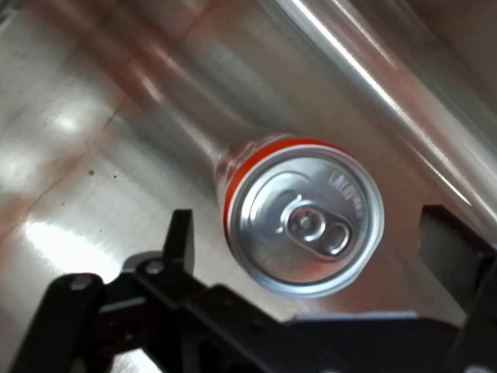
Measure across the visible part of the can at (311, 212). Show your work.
True span ≈ 5.5 cm
Edge pixels: (223, 228), (381, 200)
Span in pixels = sqrt((381 - 223)^2 + (228 - 200)^2) = 160 px
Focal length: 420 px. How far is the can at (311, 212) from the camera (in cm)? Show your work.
Distance = focal length * true span / span in pixels = 420 * 5.5 / 160 = 14.4 cm
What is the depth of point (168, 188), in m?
0.238
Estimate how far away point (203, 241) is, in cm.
24.4
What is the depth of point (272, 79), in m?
0.227
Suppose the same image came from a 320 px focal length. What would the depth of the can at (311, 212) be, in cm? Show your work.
Distance = focal length * true span / span in pixels = 320 * 5.5 / 160 = 11.0 cm
